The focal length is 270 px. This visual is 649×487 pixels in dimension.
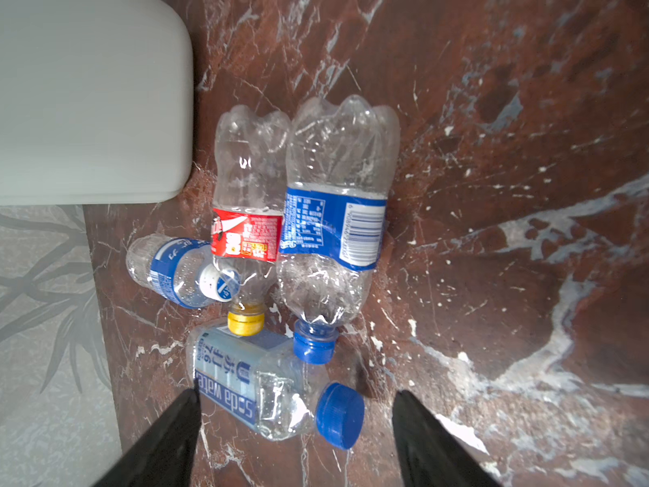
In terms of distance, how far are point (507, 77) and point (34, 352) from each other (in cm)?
86.7

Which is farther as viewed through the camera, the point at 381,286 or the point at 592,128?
the point at 381,286

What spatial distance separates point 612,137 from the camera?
130 millimetres

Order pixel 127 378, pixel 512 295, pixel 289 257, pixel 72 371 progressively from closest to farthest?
1. pixel 512 295
2. pixel 289 257
3. pixel 127 378
4. pixel 72 371

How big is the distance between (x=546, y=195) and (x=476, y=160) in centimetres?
3.4

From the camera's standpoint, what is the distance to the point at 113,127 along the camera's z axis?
0.745 feet

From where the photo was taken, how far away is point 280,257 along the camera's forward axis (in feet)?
0.594

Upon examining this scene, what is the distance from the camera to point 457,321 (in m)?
0.166

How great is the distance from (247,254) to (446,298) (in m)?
0.129

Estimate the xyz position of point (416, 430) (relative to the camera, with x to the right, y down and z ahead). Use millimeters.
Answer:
(25, 48, 78)

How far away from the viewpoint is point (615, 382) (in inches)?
5.25

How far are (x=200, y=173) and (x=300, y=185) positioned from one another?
20.1 cm

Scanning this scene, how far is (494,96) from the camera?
0.494ft

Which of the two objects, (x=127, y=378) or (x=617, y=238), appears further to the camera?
(x=127, y=378)

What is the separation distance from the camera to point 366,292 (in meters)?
0.172

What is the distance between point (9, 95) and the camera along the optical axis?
169 mm

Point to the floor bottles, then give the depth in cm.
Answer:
(334, 227), 15.8 cm

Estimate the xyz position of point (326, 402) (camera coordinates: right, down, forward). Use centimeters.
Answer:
(0.0, 9.4, 17.3)
